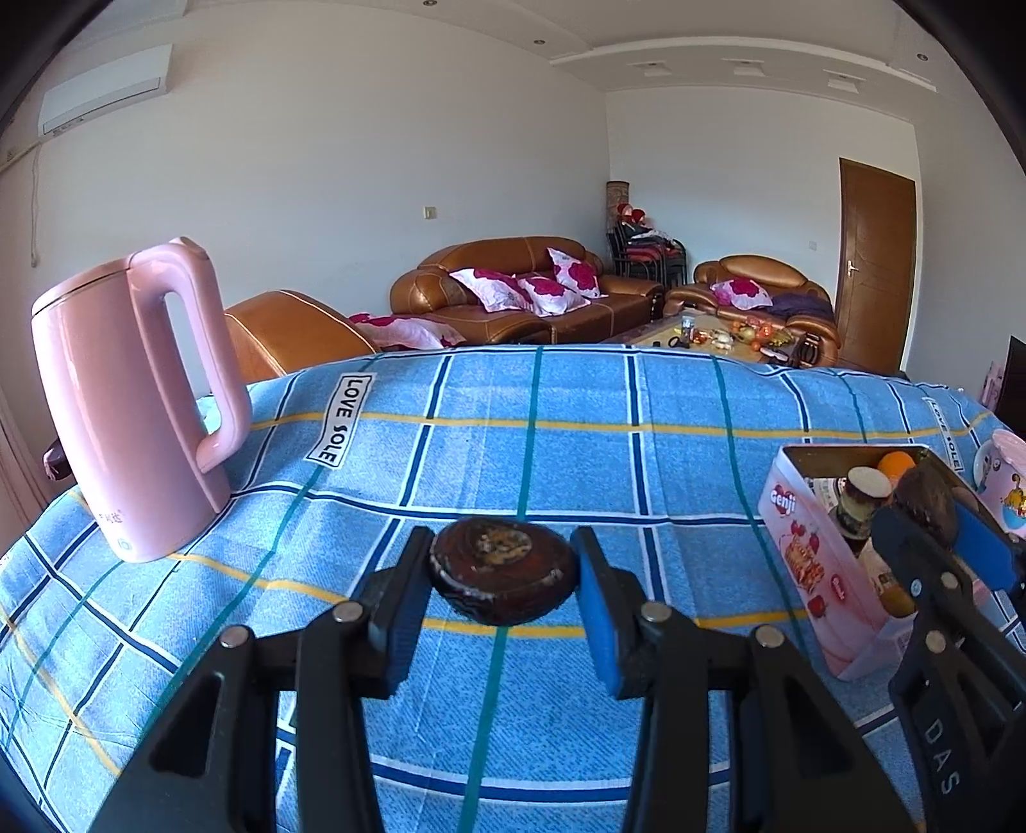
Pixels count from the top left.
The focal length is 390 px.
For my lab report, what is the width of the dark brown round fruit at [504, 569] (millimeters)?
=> Approx. 40 mm
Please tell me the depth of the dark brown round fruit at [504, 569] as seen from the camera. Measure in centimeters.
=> Approx. 9.8 cm
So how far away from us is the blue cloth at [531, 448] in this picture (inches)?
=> Approx. 11.0 in
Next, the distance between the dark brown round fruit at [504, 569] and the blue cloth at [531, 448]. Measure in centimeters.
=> Approx. 18.6 cm
